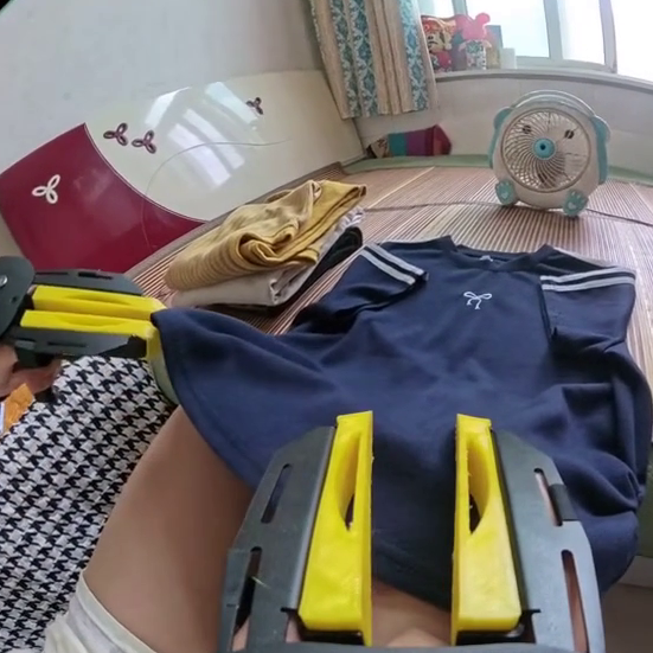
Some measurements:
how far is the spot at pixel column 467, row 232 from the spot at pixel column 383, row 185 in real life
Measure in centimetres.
Around 78.6 cm.
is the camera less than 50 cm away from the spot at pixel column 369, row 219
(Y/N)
N.
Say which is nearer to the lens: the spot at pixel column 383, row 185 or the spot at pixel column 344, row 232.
The spot at pixel column 344, row 232.
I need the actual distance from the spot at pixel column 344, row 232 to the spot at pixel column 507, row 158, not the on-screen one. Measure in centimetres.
Around 49.7 cm.
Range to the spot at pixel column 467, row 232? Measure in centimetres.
Around 71.7 cm.
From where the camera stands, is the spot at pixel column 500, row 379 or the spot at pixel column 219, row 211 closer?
The spot at pixel column 500, row 379.
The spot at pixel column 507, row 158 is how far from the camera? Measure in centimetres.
Around 78.1 cm.
